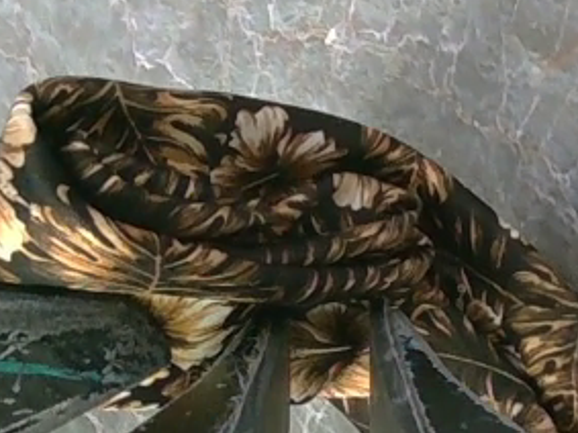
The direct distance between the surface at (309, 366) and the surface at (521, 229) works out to 51 millimeters.
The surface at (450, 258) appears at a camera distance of 146 millimeters.
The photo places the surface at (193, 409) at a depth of 98 millimeters.
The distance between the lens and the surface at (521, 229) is 164 millimeters.
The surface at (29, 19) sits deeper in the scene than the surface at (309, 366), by 181 millimeters.
